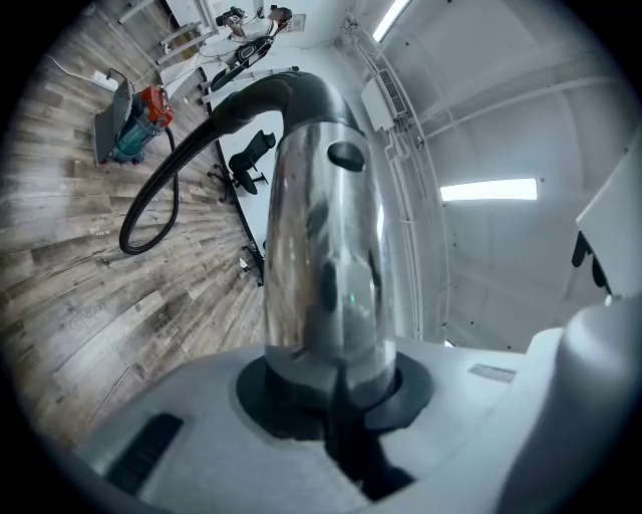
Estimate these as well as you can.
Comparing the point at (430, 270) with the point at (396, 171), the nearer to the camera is the point at (396, 171).
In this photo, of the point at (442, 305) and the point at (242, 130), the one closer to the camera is the point at (242, 130).
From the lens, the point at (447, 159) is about one hundred seventy-eight centimetres away.
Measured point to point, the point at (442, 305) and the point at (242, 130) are five hundred sixty-five centimetres apart.
